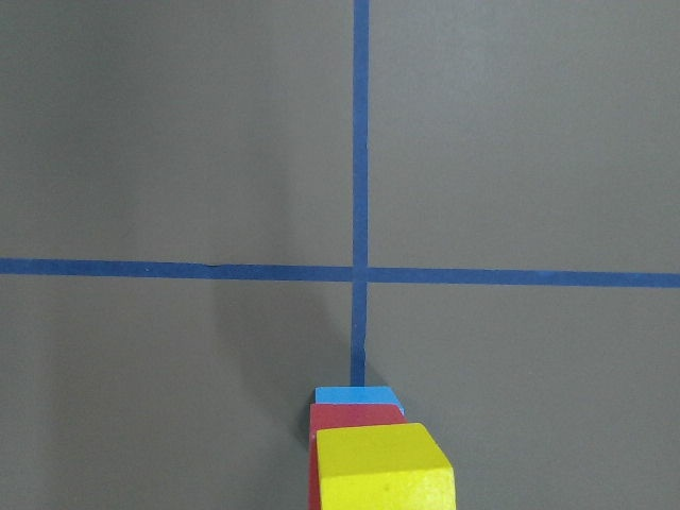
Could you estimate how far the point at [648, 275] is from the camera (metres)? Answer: 0.340 metres
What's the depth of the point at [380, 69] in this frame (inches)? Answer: 12.8 inches
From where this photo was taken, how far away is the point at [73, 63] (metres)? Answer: 0.310 metres
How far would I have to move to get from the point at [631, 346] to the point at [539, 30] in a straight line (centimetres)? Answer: 22.6 centimetres
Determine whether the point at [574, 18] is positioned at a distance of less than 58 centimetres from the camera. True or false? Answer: true
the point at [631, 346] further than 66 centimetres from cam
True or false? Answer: false
